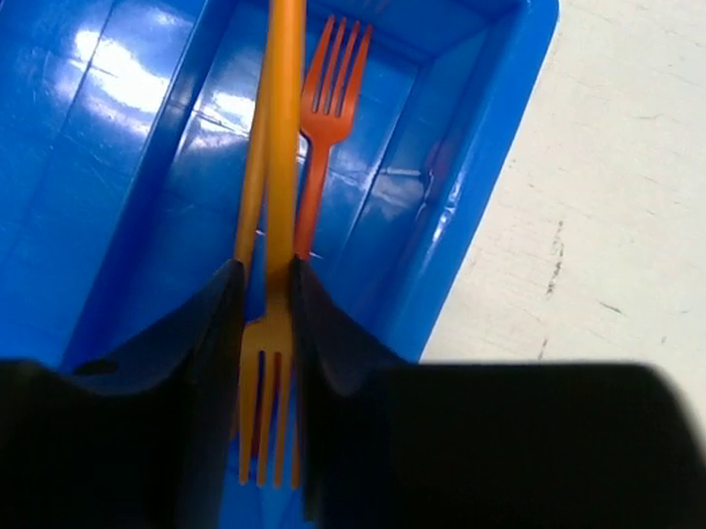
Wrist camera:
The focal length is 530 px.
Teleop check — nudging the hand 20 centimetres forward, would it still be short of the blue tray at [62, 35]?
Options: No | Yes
No
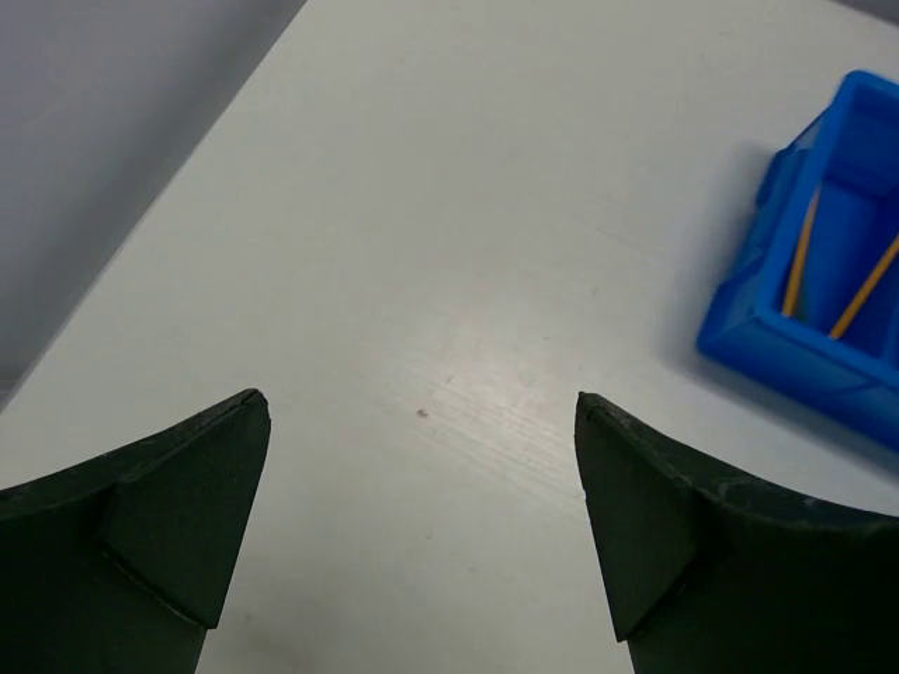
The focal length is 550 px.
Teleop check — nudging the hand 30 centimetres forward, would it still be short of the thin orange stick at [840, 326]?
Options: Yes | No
No
